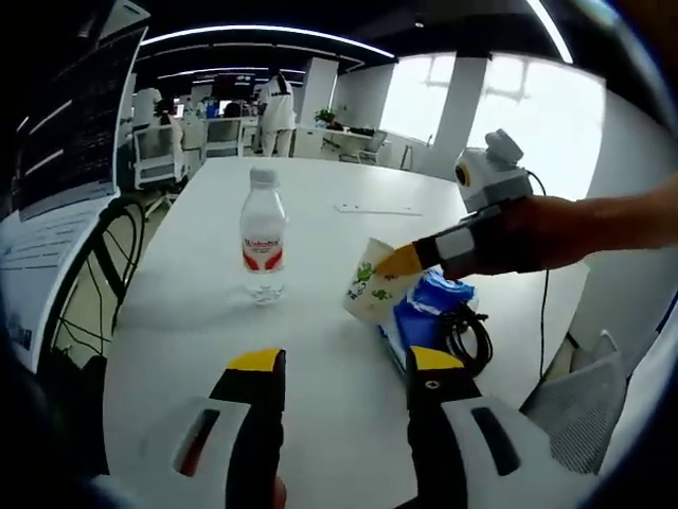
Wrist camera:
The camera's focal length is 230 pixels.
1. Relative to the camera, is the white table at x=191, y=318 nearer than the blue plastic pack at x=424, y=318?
yes
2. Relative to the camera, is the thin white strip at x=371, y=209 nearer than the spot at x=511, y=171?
no
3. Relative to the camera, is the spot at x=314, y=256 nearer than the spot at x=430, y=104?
yes
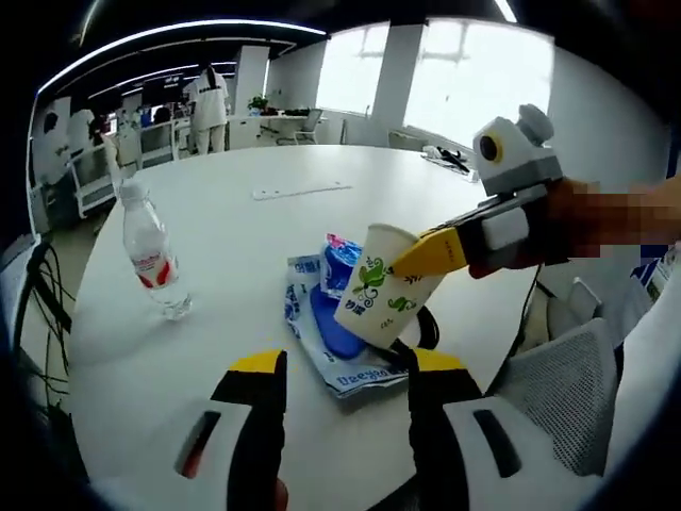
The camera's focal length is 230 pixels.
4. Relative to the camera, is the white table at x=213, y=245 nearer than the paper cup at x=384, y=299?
no
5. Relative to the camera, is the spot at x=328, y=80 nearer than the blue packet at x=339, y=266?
no
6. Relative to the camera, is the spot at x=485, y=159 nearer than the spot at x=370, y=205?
yes
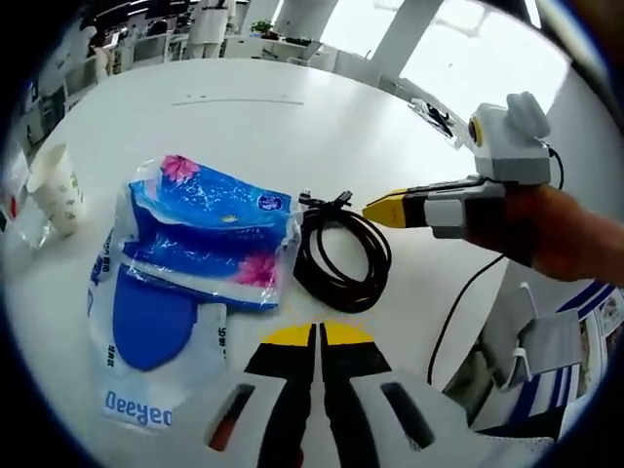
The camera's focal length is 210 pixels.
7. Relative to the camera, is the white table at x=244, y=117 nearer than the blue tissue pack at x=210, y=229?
no
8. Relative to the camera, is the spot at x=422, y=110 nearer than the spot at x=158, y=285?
no
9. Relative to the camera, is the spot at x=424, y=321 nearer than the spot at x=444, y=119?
yes
